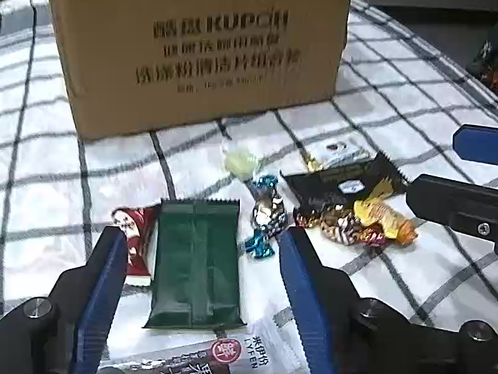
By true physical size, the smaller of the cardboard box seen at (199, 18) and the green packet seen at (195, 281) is the green packet.
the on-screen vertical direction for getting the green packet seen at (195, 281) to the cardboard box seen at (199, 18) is up
